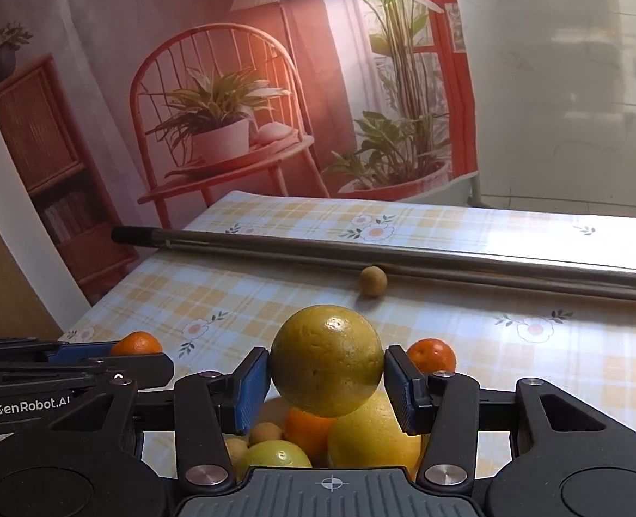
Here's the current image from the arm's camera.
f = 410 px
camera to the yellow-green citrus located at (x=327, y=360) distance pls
134 millimetres.
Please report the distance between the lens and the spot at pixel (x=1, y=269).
925 millimetres.
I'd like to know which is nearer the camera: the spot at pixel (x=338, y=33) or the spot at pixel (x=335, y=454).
The spot at pixel (x=335, y=454).
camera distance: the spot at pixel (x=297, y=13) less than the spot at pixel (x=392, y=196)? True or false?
True.
